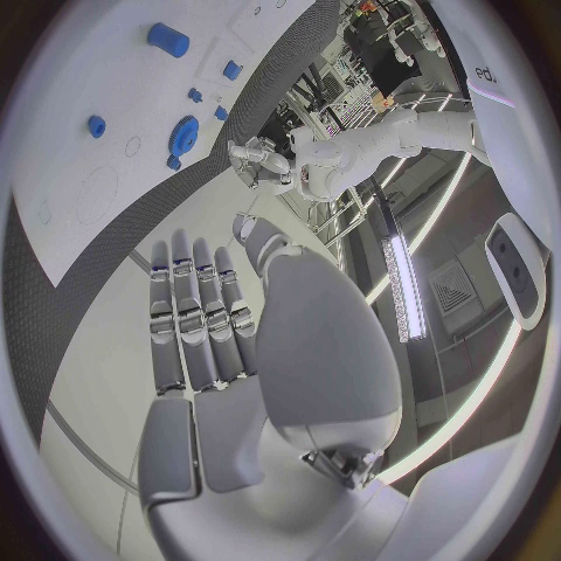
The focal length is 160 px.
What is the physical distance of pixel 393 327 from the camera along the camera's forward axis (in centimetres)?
218.4

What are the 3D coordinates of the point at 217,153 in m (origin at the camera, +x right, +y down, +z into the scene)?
(-0.185, -0.330, 0.433)

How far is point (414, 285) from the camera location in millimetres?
502

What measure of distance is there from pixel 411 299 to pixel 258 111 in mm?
817

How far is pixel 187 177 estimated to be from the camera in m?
0.361

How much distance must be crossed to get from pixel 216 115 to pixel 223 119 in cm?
1.7

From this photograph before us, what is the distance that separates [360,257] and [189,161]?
326.6 centimetres

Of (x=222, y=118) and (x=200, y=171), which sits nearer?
(x=222, y=118)

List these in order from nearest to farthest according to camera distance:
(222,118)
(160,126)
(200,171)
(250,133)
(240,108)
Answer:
(160,126)
(222,118)
(240,108)
(200,171)
(250,133)

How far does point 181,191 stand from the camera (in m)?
0.386

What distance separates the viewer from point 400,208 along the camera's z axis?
2732mm

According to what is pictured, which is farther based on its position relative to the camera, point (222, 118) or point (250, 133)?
point (250, 133)

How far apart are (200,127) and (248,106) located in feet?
0.668

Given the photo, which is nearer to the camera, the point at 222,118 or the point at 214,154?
the point at 222,118

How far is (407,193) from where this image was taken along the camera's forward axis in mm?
2582

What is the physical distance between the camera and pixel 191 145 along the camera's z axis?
0.223 meters

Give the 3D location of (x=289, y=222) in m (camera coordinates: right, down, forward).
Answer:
(0.124, -0.406, 1.349)

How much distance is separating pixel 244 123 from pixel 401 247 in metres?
0.741

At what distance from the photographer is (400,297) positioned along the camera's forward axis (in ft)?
1.779

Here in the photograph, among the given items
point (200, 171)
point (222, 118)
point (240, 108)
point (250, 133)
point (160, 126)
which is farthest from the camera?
point (250, 133)

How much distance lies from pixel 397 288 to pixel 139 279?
1175 millimetres

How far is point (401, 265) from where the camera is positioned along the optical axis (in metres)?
0.559

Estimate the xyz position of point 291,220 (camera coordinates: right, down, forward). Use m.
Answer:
(0.145, -0.425, 1.352)
